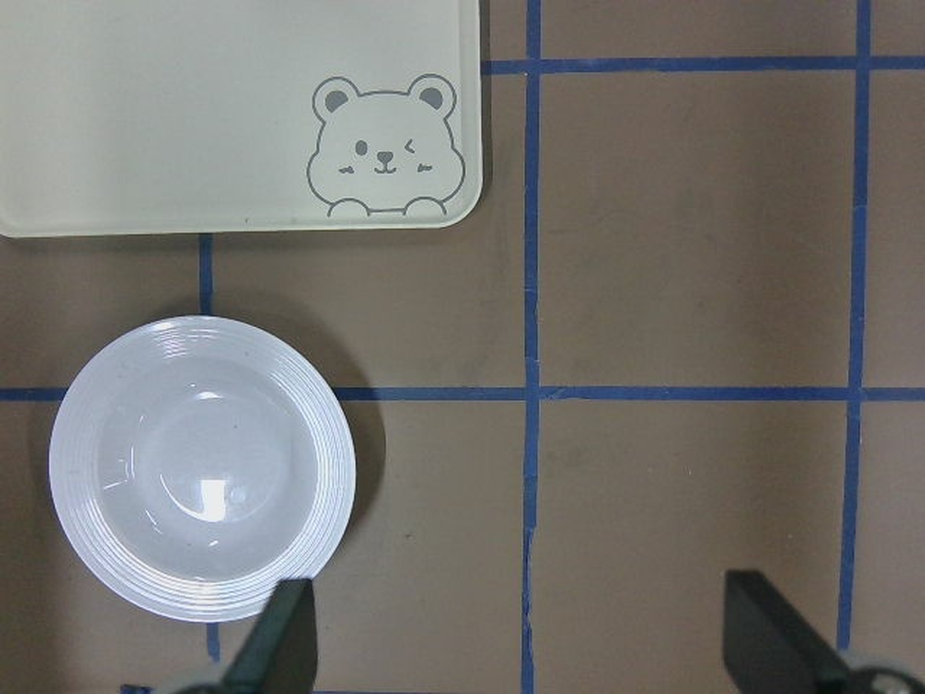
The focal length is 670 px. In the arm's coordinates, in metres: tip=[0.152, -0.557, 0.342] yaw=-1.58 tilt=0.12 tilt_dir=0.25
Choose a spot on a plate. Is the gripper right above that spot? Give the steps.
Plate: at (200, 459)
Going straight down, the gripper lands at: (498, 425)
Gap right in the picture: about -0.226 m
Gap up in the picture: about -0.020 m
Picture right, in the arm's axes = (cos(yaw), sin(yaw)) = (cos(-1.58), sin(-1.58)) = (-0.009, -1.000)
Picture up, in the arm's axes = (-sin(yaw), cos(yaw)) = (1.000, -0.009)
Move = gap right * picture right + gap up * picture up = -0.226 * (-0.009, -1.000) + (-0.020) * (1.000, -0.009) = (-0.018, 0.226) m
New position = tip + move = (0.152, -0.557) + (-0.018, 0.226) = (0.134, -0.331) m
Distance to move = sqrt((-0.018)^2 + 0.226^2) = 0.227 m
Lined up (within 0.02 m)? 0.227 >= 0.02, so no
